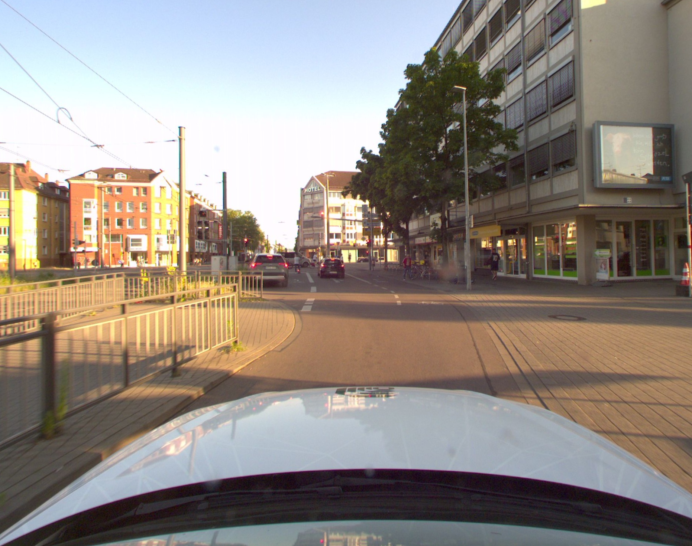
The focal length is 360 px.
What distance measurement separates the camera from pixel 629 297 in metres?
11.6

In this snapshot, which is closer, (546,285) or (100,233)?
(546,285)

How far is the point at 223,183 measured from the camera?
21473 millimetres

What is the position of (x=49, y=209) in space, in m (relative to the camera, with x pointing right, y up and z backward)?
(-60.86, 13.05, -76.44)

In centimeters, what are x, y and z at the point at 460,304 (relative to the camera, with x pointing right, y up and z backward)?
(343, -90, -1059)

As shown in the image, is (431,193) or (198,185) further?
(198,185)

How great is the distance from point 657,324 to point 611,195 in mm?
10104

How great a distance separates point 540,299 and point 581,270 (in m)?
5.62

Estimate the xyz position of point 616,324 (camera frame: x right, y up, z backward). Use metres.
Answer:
(5.65, -1.06, -7.34)

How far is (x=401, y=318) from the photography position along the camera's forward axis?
8314 millimetres

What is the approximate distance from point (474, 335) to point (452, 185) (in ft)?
38.1

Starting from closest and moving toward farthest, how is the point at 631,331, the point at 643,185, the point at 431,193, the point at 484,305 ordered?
the point at 631,331
the point at 484,305
the point at 643,185
the point at 431,193

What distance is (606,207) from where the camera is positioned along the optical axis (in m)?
13.1

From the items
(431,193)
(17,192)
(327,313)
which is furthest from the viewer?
(17,192)

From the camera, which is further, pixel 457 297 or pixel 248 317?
pixel 457 297

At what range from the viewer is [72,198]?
69947mm

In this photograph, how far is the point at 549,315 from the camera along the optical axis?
848 centimetres

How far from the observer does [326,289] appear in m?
16.4

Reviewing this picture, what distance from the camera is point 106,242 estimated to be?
72.6 metres

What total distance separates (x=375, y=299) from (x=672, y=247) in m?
14.4

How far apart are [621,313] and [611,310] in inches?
21.5

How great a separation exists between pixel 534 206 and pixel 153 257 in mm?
74468

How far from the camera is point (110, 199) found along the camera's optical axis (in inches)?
2846
